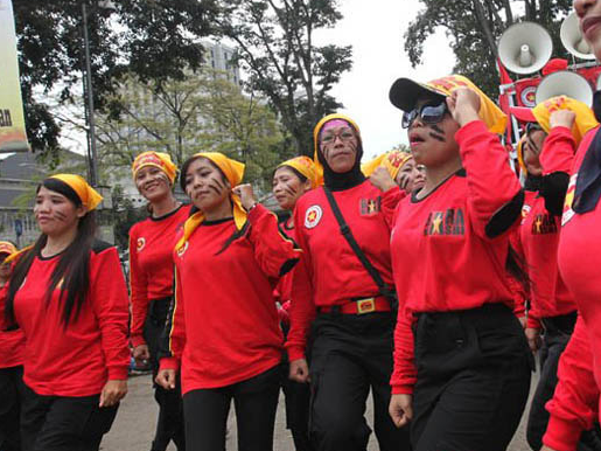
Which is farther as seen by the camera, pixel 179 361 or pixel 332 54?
pixel 332 54

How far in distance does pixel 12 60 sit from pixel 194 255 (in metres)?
2.06

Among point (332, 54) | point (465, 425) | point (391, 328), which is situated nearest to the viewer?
point (465, 425)

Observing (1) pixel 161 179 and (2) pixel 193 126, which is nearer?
(1) pixel 161 179

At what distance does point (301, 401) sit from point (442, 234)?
77.1 inches

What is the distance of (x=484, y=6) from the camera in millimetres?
17474

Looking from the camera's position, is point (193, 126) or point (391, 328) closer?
point (391, 328)

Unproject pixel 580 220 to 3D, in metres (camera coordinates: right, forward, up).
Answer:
(0.69, 1.48, 0.01)

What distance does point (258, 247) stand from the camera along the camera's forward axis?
370 centimetres

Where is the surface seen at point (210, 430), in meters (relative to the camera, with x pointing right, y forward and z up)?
(-0.46, 3.41, -1.08)

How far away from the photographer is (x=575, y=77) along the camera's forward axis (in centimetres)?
995

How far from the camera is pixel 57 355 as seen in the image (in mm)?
3671

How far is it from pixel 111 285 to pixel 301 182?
6.04ft

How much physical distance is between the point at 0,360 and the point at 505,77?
974cm

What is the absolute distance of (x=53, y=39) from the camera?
50.0 feet

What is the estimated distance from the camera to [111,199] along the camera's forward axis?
23910mm

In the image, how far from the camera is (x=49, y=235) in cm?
413

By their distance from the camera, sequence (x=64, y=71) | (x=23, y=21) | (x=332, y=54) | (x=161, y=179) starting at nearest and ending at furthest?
1. (x=161, y=179)
2. (x=23, y=21)
3. (x=64, y=71)
4. (x=332, y=54)

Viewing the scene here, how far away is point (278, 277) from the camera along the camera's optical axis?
12.2 ft

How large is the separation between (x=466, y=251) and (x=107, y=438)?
504 centimetres

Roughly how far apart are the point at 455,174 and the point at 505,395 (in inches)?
40.9

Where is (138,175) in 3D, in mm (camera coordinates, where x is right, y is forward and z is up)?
(-1350, 5436, 424)

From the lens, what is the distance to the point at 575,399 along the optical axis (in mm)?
1754
